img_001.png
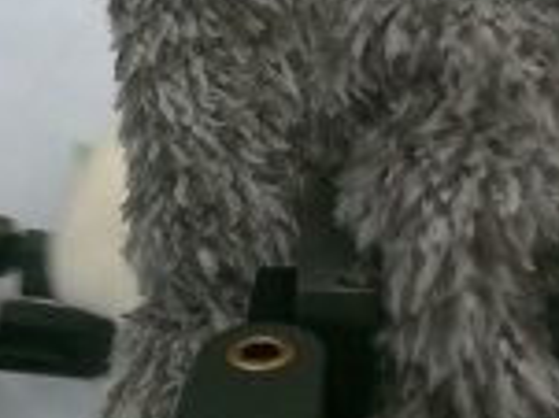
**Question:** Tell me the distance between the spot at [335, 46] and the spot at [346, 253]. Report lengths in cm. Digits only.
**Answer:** 2.6

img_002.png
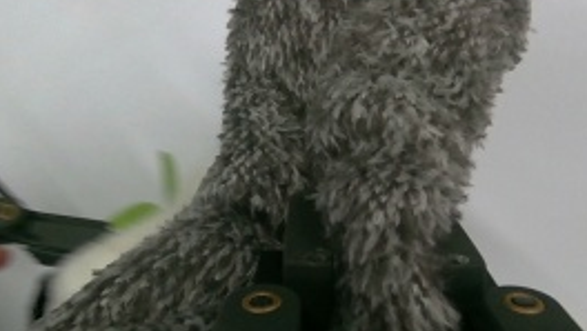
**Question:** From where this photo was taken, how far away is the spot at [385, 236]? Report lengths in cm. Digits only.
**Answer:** 7.3

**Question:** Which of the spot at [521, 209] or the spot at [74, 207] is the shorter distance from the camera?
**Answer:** spot at [521, 209]

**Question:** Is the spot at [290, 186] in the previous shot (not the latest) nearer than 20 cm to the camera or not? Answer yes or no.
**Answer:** yes

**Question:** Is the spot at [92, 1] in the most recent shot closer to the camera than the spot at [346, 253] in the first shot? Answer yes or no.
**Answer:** no

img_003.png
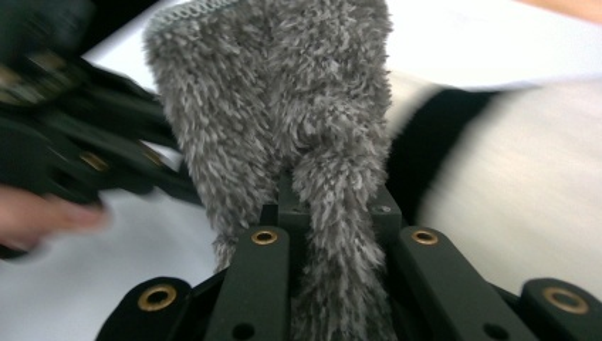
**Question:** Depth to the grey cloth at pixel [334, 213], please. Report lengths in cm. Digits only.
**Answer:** 7.5

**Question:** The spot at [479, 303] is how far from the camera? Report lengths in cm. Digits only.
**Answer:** 5.2

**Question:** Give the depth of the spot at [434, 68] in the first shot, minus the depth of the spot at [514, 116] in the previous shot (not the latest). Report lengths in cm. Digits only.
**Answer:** -11.1

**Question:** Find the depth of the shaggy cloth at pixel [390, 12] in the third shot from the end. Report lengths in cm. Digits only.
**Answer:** 9.0

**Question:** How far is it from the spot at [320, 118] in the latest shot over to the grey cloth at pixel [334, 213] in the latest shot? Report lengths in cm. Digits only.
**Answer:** 2.7

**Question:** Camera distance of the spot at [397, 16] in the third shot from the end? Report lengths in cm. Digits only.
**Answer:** 8.9

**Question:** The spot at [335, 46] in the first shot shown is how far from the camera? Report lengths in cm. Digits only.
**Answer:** 9.6

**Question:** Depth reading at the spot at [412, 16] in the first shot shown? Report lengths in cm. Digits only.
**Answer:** 8.8

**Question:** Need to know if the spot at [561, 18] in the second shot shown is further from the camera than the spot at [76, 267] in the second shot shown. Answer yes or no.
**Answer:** yes

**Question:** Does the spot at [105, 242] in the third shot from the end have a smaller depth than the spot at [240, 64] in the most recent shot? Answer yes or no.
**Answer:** no

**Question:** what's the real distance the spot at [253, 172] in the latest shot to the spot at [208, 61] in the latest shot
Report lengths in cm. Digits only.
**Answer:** 3.7

